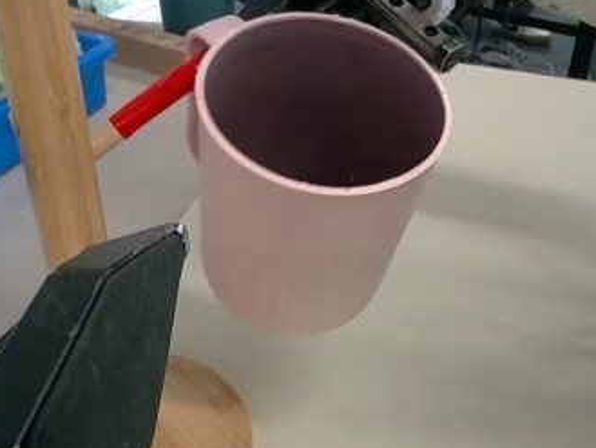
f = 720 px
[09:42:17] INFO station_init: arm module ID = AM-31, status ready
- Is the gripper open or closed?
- It looks open
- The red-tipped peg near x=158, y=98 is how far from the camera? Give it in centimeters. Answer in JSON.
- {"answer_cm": 26.4}
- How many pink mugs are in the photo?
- One mug
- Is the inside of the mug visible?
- Yes, you can see into the mug through its open top.
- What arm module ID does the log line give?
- AM-31
